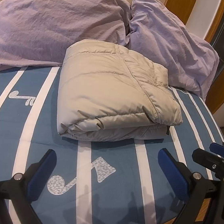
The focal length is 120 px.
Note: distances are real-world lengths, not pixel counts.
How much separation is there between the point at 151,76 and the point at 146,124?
0.135 meters

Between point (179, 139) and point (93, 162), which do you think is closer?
point (93, 162)

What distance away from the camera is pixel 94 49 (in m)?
0.286

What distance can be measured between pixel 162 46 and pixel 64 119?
461 millimetres

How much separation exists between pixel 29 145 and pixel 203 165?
0.993 feet

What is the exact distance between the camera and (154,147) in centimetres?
29.5

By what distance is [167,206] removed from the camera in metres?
0.196

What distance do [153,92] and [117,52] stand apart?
0.156m

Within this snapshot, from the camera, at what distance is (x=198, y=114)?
0.481 m

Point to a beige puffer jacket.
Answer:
(112, 93)

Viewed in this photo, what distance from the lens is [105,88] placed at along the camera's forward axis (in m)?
0.211

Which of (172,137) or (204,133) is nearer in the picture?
(172,137)

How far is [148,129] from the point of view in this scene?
27.9cm

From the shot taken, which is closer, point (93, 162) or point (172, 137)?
point (93, 162)

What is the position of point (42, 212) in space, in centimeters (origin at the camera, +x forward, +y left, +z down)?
(13.5, 12.1, 17.5)

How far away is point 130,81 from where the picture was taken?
24.2cm

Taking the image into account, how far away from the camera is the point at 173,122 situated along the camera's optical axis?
0.840 ft

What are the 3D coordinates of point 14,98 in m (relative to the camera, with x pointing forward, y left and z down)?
(0.269, 0.276, -0.040)
